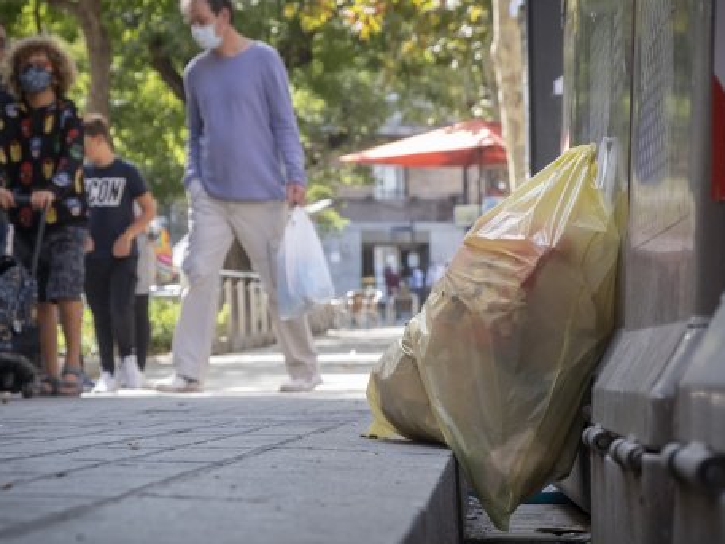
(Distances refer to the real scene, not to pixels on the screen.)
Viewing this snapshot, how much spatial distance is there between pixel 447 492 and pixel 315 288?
18.8 feet

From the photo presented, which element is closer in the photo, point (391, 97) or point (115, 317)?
point (115, 317)

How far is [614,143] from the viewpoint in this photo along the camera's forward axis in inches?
182

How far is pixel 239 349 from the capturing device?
2381 cm

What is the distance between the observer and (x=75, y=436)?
5.37 meters

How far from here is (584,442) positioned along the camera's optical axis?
429 cm

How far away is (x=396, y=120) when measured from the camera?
228 ft

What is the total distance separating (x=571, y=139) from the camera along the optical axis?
239 inches

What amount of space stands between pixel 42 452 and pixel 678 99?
2.10 metres

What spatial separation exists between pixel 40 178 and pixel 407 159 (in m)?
13.2

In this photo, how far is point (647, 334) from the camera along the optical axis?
3635 millimetres

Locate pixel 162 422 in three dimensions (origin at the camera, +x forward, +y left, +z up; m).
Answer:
(6.34, 0.76, -0.57)

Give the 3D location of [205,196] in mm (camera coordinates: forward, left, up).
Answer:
(10100, 954, 460)

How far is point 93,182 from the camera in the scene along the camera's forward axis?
38.4 ft

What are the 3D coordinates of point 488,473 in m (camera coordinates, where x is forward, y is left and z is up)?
(4.36, -0.33, -0.53)

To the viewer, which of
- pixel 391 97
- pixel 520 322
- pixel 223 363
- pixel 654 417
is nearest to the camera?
pixel 654 417

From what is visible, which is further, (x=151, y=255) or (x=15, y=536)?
(x=151, y=255)

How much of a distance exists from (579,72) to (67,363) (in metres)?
4.66

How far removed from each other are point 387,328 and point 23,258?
35.5 meters

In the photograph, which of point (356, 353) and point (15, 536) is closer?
point (15, 536)

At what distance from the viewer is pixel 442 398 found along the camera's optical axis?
4510 mm

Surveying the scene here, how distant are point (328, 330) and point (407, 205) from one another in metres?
32.8

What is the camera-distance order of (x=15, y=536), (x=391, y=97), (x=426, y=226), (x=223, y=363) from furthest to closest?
(x=426, y=226)
(x=391, y=97)
(x=223, y=363)
(x=15, y=536)
